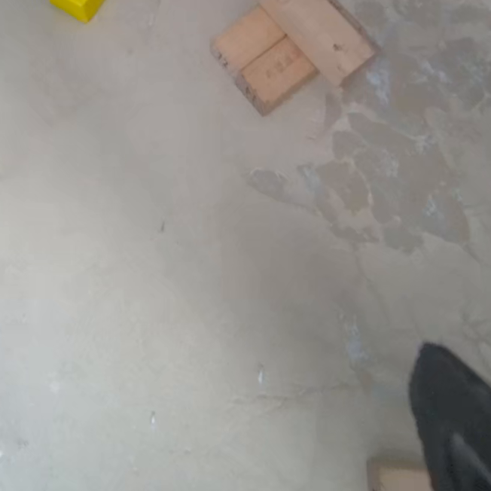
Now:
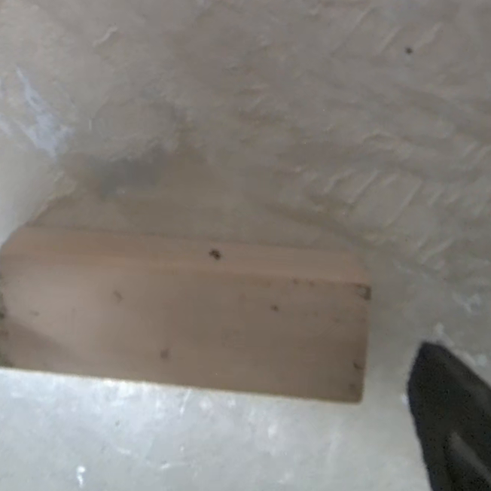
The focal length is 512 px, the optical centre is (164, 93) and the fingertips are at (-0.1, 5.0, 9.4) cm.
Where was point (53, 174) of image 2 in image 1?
[349, 370]
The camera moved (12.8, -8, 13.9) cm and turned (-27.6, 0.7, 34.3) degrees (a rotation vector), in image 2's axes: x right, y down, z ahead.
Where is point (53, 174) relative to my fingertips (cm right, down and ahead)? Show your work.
Match in image 1: (349, 370)
Lens distortion: small
With the camera's turn undone = (349, 370) rotated by (27.6, -0.7, -34.3) degrees = (374, -21)
Parallax in x = 374 - 53 = 321 px
Pixels from centre = 374 - 164 = 210 px
Depth = (focal length * move right - pixels from centre * move ahead) / parallax = (512 * 12.8 - 210 * 13.9) / 321 = (6553.6 - 2919) / 321 = 3634.6 / 321 = 11.3 cm
Right of the camera = (x - centre x) * depth / focal length = (53 - 164) * 11.3 / 512 = -2.4 cm
Down from the camera = (y - centre y) * depth / focal length = (174 - 93) * 11.3 / 512 = 1.8 cm
From the fingertips = (right, down, depth) - fingertips = (-2.4, 1.8, 11.3) - (-0.1, 5.0, 9.4) = (-2.3, -3.2, 1.9) cm
Between the fingers? no
